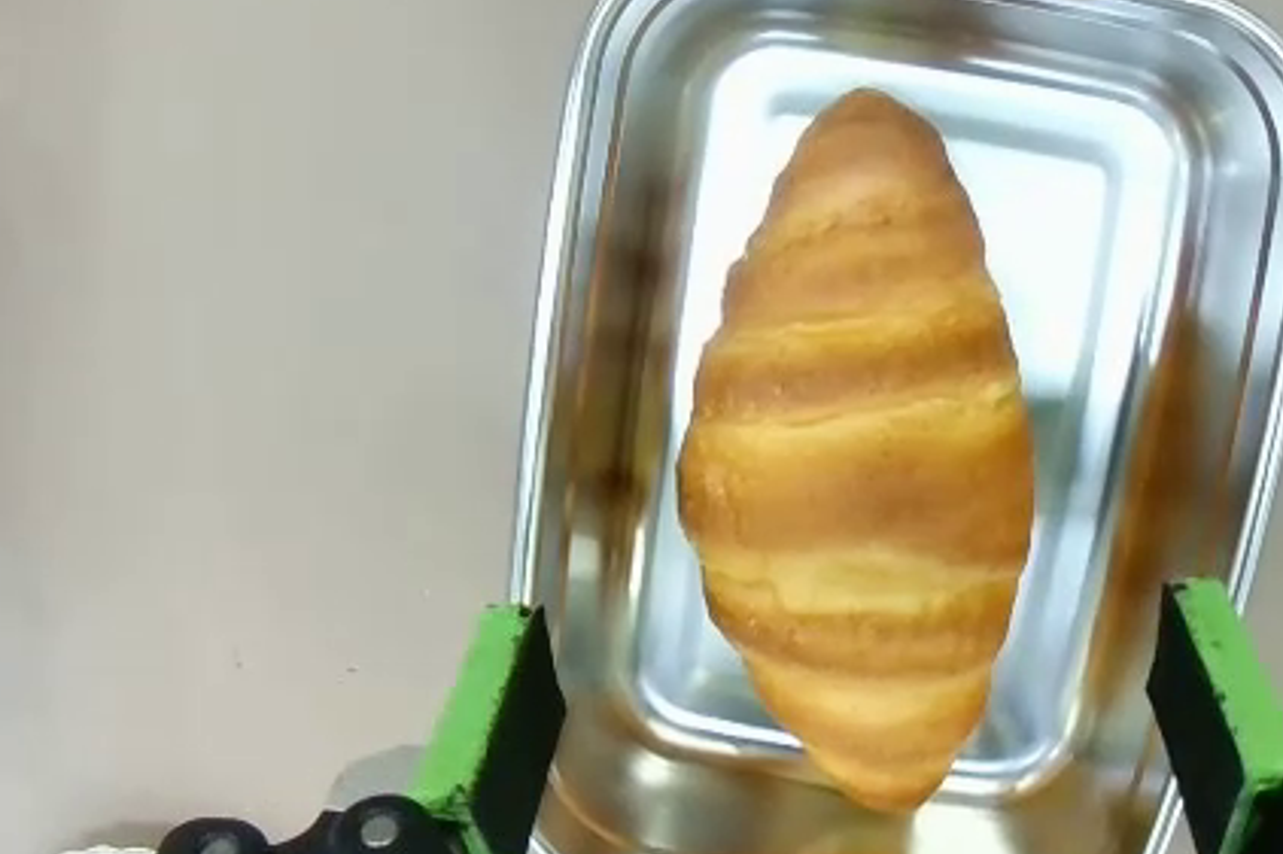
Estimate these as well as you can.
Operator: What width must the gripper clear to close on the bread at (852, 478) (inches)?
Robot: Approximately 2.4 in.
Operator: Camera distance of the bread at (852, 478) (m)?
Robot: Approximately 0.184 m.
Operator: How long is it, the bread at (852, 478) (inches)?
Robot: Approximately 4.7 in.
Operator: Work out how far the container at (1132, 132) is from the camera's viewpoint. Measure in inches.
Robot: Approximately 8.7 in.
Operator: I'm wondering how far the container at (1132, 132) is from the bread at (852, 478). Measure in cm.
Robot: Approximately 9.7 cm.
